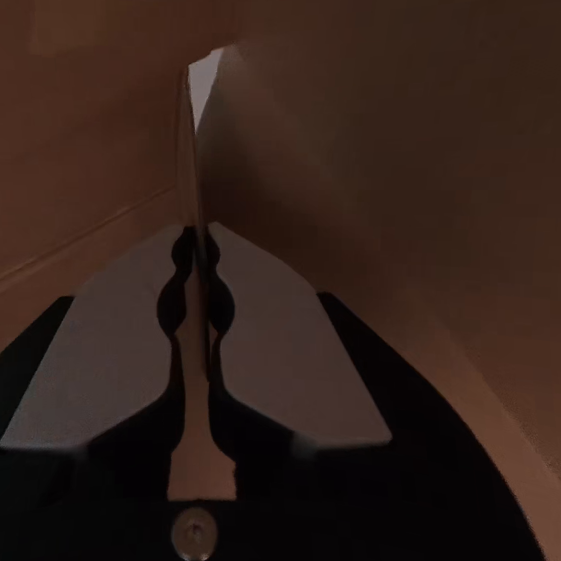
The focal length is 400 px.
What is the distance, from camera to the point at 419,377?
3.25 inches

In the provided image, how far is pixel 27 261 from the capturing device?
17.3 centimetres

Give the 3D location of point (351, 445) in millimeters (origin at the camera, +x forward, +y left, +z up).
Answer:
(69, -10, -26)

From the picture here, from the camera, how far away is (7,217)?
0.419ft

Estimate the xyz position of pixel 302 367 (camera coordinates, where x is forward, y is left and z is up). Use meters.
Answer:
(0.080, -0.003, -0.016)

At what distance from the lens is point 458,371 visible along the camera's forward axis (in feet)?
0.43

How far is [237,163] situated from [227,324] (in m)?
0.08

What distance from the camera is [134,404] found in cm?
6.8

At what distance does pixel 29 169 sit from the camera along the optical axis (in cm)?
11.2

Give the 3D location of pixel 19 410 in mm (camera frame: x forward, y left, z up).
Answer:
(63, 45, -23)

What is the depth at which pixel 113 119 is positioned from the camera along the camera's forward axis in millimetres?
115

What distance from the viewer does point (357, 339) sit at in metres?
0.09

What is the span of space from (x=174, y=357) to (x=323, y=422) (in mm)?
30

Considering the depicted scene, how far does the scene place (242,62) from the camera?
115 mm
